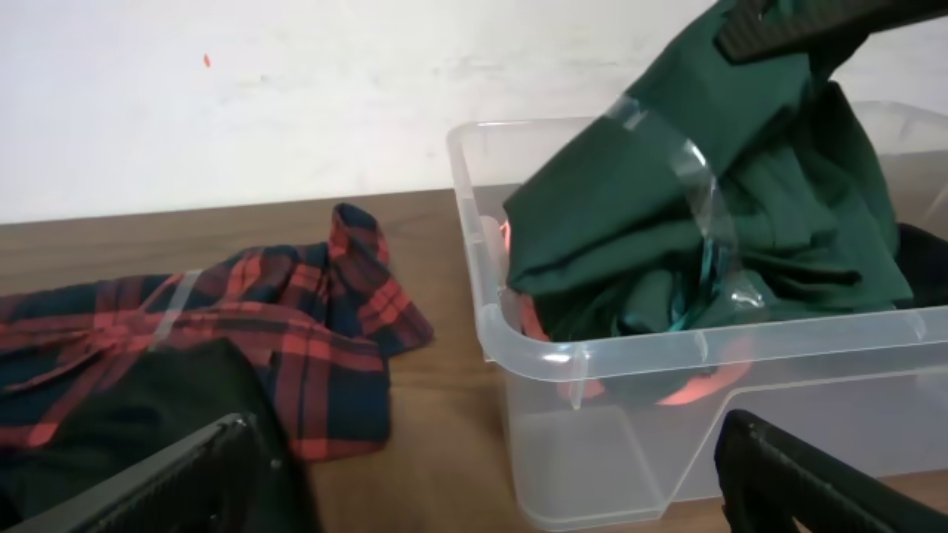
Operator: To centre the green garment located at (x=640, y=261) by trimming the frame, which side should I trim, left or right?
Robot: Left.
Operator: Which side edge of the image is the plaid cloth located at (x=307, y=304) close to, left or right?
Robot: Left.
